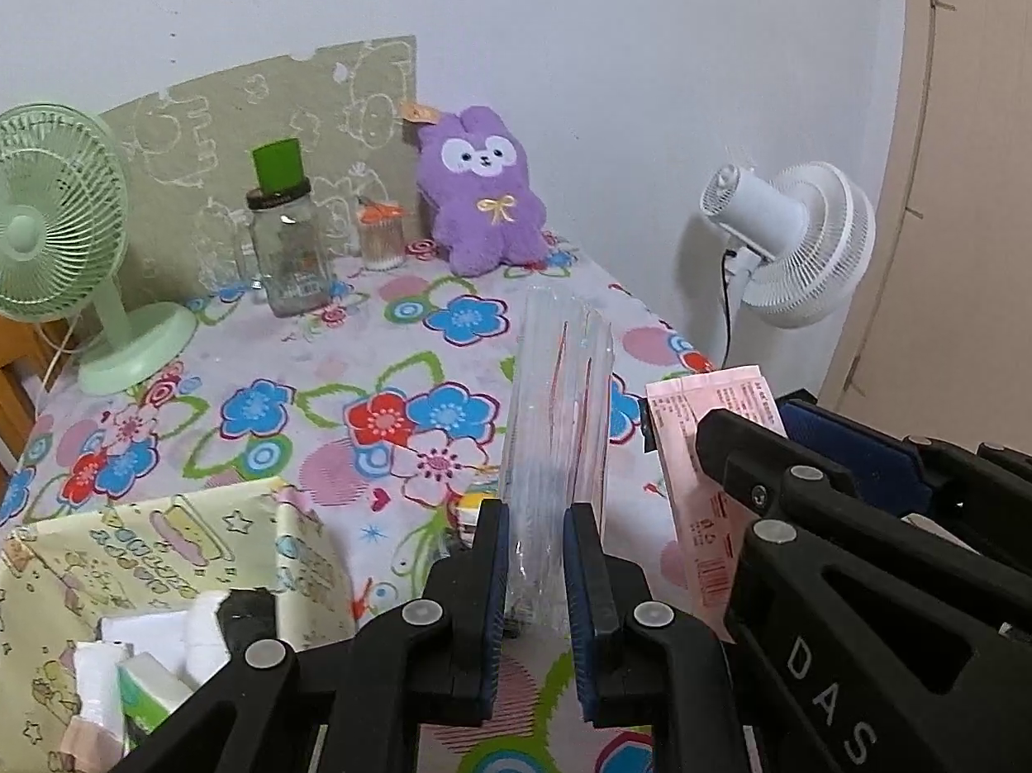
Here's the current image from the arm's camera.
Suppose the lens faces north horizontally: is the green lid more to the east or west of the image centre? Answer in JSON. Answer: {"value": "west"}
If the purple plush toy tows the white floor fan behind it, which way is the pair heading in the image, right or left? Answer in JSON. Answer: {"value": "left"}
Assuming the green lid and the white floor fan were identical in real size, which would cover fewer pixels, the white floor fan or the green lid? Answer in JSON. Answer: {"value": "the white floor fan"}
Moving the center of a region of interest from the white floor fan over to the purple plush toy, is the horizontal move to the right or left? Answer in JSON. Answer: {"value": "left"}
If someone accidentally deleted half the image and the green lid vanished, which half went, right or left? Answer in JSON. Answer: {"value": "left"}
